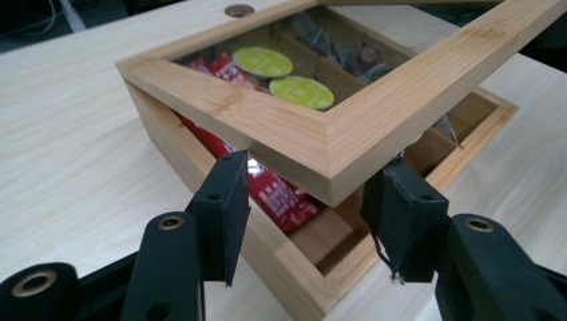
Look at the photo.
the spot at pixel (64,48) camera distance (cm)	38.8
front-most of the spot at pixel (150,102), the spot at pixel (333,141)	spot at pixel (333,141)
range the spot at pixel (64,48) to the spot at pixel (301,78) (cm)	34.8
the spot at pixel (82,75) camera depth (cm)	35.4
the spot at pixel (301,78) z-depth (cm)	25.2
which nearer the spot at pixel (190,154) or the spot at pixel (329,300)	spot at pixel (329,300)
